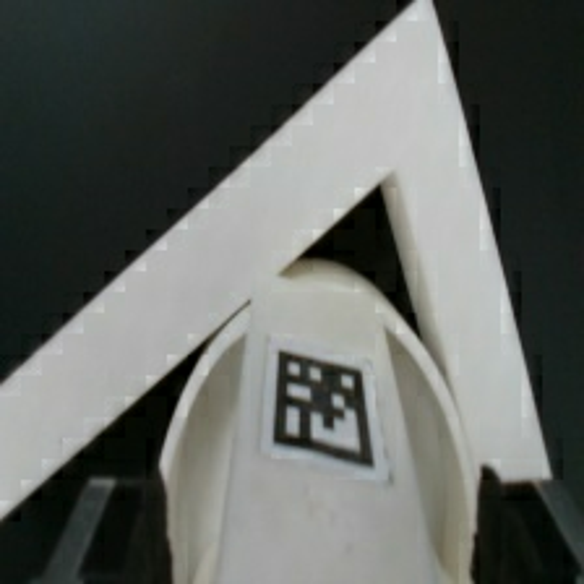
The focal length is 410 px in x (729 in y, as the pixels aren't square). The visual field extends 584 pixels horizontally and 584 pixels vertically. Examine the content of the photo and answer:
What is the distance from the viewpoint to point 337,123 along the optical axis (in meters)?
0.11

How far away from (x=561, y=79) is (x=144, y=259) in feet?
0.46

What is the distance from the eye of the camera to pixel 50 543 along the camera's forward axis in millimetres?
156

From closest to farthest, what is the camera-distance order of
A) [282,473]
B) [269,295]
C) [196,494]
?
[282,473] < [269,295] < [196,494]

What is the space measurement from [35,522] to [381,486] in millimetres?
142

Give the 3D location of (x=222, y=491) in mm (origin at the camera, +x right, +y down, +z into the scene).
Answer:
(-26, 40, 144)

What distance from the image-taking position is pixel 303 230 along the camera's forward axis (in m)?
0.12

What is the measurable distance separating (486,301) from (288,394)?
0.06 meters

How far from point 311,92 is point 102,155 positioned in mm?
73

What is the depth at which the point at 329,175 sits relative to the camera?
0.11 meters

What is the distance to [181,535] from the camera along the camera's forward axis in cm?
13.6

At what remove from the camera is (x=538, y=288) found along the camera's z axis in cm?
14.7

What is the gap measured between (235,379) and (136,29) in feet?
0.24

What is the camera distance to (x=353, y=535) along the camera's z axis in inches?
2.72

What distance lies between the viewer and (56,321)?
14.9 centimetres

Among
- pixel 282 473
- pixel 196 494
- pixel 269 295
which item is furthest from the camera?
pixel 196 494

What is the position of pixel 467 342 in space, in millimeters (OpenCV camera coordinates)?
(49, 9, 118)

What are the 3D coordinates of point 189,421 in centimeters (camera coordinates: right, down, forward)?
(-3.3, 2.3, 12.8)

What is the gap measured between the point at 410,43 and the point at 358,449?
0.214 ft

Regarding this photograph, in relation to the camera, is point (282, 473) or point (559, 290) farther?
point (559, 290)

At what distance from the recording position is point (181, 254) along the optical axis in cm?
11.6

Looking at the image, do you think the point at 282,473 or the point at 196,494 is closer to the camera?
the point at 282,473
